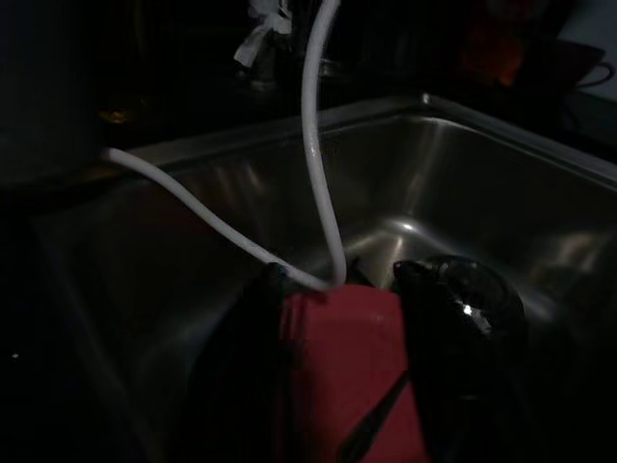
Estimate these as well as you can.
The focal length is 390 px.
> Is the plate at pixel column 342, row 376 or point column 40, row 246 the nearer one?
point column 40, row 246
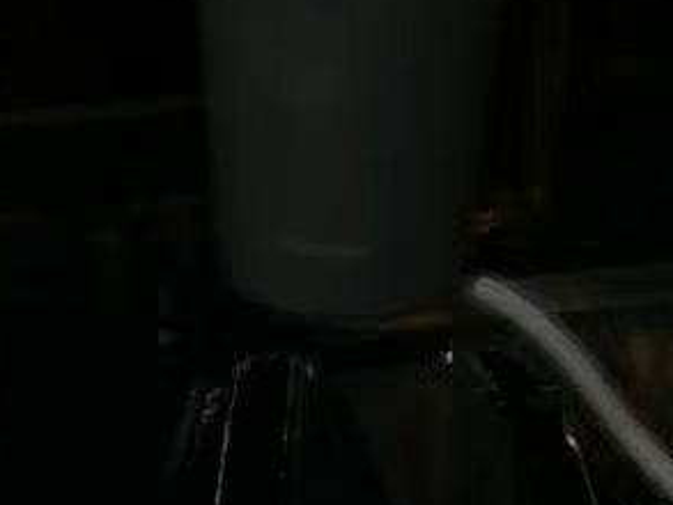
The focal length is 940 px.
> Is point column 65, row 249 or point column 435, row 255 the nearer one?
point column 435, row 255
